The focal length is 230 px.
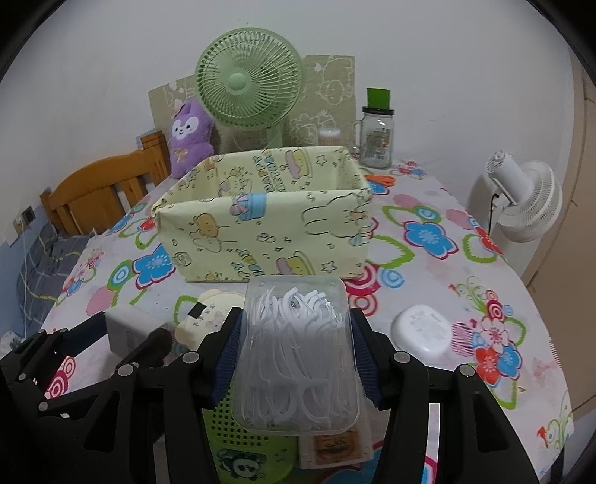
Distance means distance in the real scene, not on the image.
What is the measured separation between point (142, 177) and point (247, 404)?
2.658 ft

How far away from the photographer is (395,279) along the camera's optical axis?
8.75 inches

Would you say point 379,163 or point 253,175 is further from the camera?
point 379,163

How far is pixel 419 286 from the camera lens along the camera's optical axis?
0.694ft

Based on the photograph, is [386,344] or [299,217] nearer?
[386,344]

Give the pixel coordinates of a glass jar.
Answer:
(376, 140)

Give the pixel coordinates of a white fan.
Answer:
(529, 197)

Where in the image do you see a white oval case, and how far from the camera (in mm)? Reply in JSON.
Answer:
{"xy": [425, 331], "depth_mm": 153}

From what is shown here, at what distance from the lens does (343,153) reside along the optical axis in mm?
263

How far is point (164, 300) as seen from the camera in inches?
8.81

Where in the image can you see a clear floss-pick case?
[294,357]

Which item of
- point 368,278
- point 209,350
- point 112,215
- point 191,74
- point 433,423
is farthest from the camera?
point 112,215

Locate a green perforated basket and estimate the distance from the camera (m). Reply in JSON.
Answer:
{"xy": [242, 436], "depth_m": 0.115}

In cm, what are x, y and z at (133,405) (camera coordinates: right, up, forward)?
(-5.1, -4.7, 4.7)

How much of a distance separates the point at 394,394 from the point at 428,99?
2.310 feet

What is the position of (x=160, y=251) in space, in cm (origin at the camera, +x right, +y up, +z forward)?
(-19.9, 0.5, 29.6)

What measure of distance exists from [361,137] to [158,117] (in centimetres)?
59.0

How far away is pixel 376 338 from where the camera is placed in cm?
9.0

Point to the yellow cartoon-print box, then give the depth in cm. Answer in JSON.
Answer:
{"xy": [268, 238], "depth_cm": 18.9}

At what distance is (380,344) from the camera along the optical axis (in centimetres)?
8.6

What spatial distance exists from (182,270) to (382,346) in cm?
21.1

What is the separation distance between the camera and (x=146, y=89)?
445 mm

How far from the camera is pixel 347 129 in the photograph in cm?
54.3
